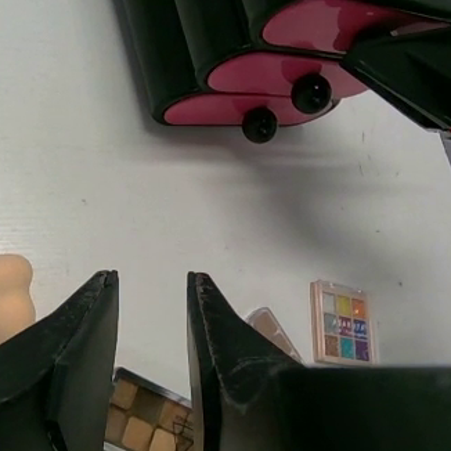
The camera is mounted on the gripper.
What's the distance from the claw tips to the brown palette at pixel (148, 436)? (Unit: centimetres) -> 24.0cm.
